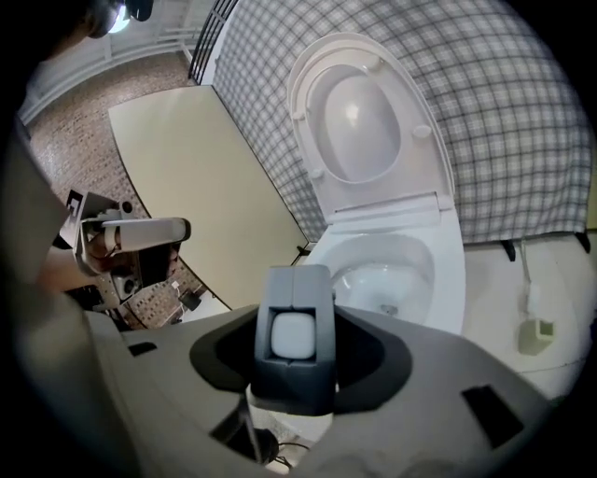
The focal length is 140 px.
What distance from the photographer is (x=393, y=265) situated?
0.354 meters

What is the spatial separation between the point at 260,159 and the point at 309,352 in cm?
124.0

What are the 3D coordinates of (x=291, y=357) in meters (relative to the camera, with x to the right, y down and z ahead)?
(-0.005, 0.073, 0.071)

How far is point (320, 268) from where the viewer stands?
0.322 feet

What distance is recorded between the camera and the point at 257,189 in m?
1.055

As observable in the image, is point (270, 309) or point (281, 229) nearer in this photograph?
point (270, 309)

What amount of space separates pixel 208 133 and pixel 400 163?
120.1cm

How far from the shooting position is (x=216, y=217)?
2.755 ft

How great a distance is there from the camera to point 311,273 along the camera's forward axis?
0.317 ft

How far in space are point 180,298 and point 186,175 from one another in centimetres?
178.5

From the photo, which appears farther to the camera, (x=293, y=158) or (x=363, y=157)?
(x=293, y=158)

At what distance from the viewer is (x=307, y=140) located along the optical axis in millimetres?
377

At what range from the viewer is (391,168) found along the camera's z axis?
0.886 ft

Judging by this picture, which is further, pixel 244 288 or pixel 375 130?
pixel 244 288

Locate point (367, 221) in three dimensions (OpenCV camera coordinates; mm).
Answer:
(189, -43, 364)

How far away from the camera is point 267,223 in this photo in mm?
1091

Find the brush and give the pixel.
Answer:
(535, 337)

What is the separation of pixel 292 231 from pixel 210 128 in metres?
1.077
